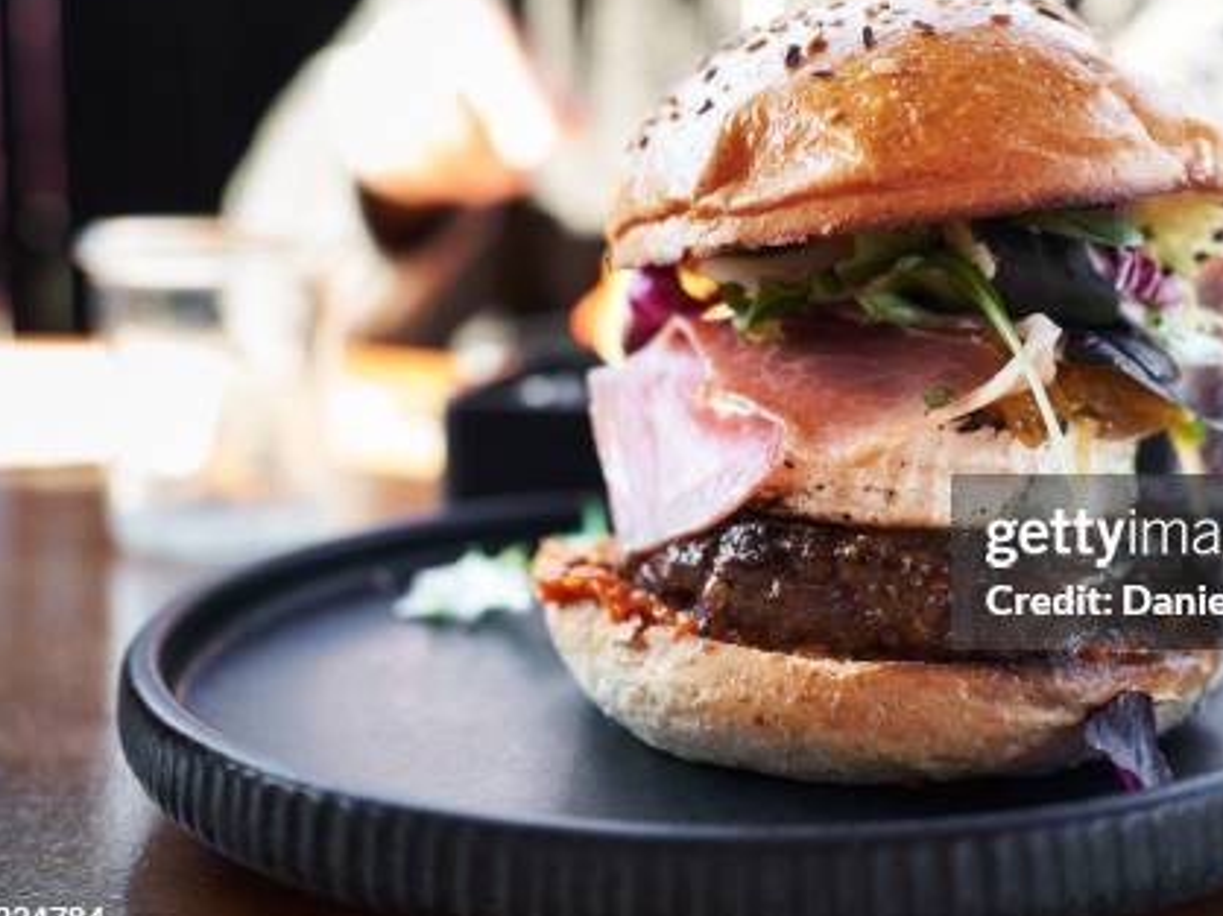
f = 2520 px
1. From the image, estimate how long the bottom bun really is. Measure in centimeters.
Around 10.1cm
2. What's your best estimate of how long the glass of water is (centimeters)?
Around 8.4cm
3. How far from the camera would you say the slice of ham at <759, 414> is (centimeters)?
Around 45.5cm
4. Which of the glass of water and the bottom bun is at the greater distance from the camera?
The glass of water
